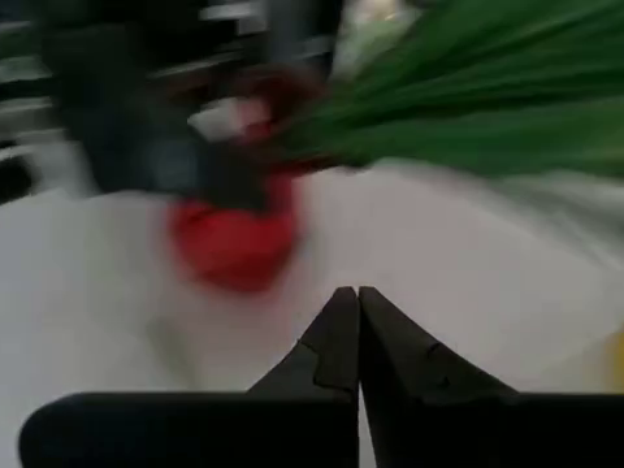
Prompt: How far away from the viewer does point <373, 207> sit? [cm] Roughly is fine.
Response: 26 cm

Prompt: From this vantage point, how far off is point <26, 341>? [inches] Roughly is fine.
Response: 8 in

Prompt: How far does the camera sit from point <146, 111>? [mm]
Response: 132 mm

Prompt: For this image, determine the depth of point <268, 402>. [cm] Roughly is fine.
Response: 3 cm

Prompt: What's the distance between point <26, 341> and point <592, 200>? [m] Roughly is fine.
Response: 0.33 m

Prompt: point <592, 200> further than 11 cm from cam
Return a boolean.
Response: true

